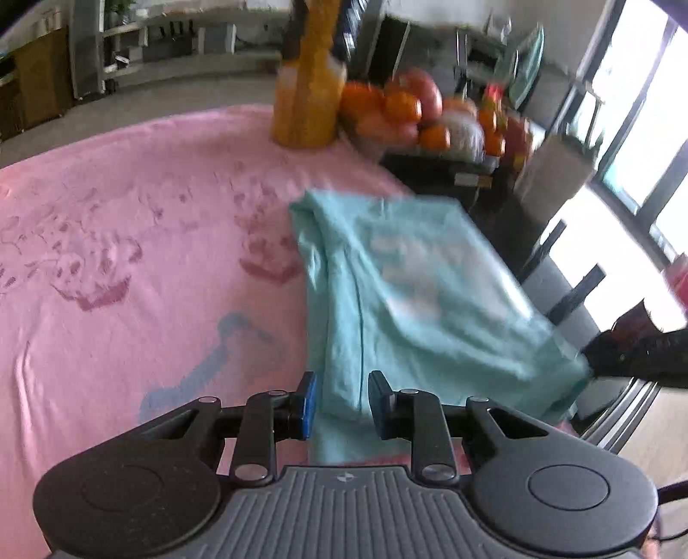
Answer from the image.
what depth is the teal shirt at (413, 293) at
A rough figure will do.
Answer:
Around 25 centimetres
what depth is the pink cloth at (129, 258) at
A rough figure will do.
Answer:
Around 23 centimetres
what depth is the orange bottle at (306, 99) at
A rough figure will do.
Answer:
Around 32 centimetres
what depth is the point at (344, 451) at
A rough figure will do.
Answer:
Around 18 centimetres
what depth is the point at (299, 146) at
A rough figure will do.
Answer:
Around 37 centimetres
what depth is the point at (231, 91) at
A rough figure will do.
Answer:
Around 149 centimetres
